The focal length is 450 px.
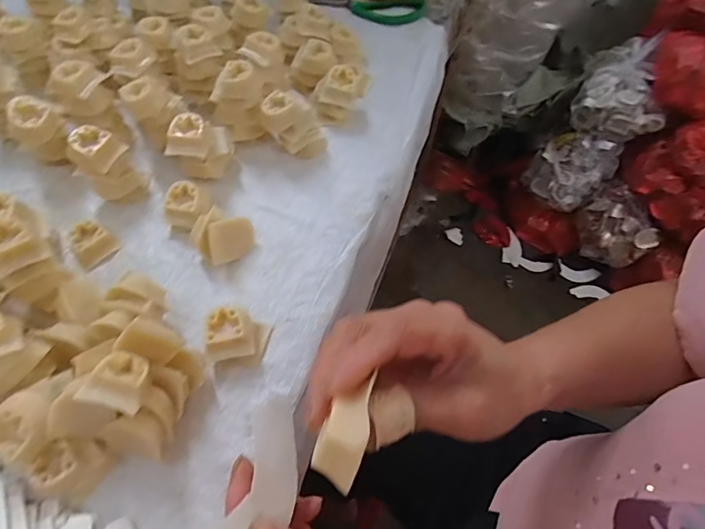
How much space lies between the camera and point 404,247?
1.239 meters

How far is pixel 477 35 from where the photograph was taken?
1040 millimetres

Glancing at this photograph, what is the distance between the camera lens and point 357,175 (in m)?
0.470

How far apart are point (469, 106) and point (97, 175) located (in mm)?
955

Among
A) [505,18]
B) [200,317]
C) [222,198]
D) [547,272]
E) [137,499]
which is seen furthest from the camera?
[547,272]

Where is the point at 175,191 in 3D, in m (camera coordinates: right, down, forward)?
(-0.167, -0.069, 0.425)

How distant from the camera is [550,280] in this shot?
4.066ft

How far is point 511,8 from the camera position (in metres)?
1.052

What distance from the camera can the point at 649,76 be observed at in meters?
1.057

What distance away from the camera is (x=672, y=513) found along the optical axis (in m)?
0.215

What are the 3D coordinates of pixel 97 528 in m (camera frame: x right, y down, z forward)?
(-0.174, 0.181, 0.309)

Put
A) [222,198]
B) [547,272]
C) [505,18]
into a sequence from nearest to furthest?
[222,198], [505,18], [547,272]

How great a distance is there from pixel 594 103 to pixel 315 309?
1.022 m

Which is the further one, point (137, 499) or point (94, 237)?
point (94, 237)

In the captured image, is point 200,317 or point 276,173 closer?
point 200,317

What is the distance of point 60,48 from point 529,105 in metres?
1.035

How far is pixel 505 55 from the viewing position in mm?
1080

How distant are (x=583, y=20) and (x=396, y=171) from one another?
37.51 inches

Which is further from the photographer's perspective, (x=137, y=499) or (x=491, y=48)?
(x=491, y=48)

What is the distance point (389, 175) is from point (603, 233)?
0.888 metres

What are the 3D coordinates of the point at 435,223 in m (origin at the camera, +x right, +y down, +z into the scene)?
(0.241, -0.119, 1.309)

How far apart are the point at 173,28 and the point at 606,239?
106.5cm

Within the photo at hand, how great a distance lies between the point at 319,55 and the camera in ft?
1.627
